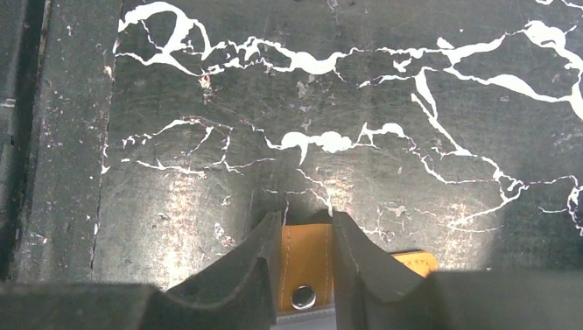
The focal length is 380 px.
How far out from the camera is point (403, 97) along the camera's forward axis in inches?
6.34

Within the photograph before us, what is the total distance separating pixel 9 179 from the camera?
0.503 feet

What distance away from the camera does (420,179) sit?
0.522 ft

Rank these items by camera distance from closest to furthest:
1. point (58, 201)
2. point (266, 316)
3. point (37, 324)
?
point (37, 324) < point (266, 316) < point (58, 201)

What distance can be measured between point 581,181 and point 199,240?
0.558ft

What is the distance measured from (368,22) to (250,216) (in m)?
0.096

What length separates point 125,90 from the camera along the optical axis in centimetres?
15.4

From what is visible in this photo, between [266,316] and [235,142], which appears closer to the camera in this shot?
[266,316]

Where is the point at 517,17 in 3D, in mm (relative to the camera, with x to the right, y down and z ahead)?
(103, -67, 167)

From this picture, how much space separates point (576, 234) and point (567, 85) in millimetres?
68

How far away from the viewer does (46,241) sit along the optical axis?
0.496 feet

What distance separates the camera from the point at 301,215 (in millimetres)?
155

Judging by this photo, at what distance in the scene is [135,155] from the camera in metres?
0.153

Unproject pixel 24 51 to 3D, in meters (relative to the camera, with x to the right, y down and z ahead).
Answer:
(-0.106, -0.045, 0.156)

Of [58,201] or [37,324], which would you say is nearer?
[37,324]

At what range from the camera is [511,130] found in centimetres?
16.3

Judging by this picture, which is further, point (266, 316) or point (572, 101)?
point (572, 101)

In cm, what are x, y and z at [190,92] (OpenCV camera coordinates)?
(-4.1, -2.9, 15.6)

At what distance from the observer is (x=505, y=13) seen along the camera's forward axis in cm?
16.7

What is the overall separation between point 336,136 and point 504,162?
0.250 feet

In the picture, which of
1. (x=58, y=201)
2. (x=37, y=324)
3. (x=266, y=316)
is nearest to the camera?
(x=37, y=324)

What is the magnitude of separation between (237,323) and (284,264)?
85mm

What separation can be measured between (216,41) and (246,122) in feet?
0.117
